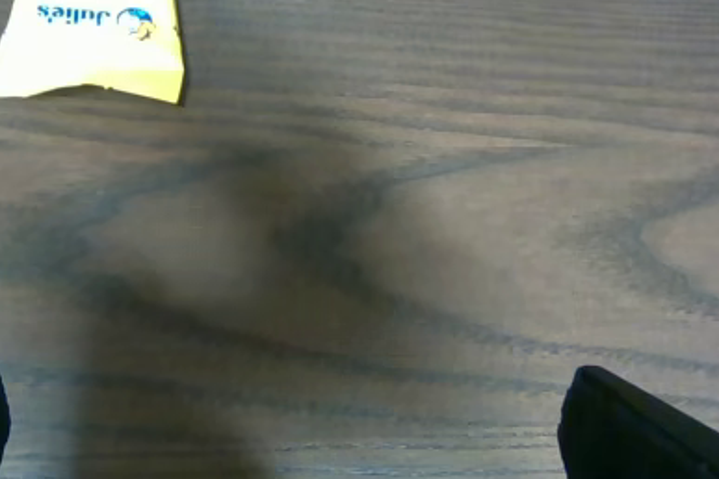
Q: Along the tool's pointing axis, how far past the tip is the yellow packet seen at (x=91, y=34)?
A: Looks like 13.7 cm.
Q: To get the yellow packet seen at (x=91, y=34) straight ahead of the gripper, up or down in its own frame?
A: Move the gripper up.
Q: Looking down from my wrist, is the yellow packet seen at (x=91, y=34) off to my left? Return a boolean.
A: True
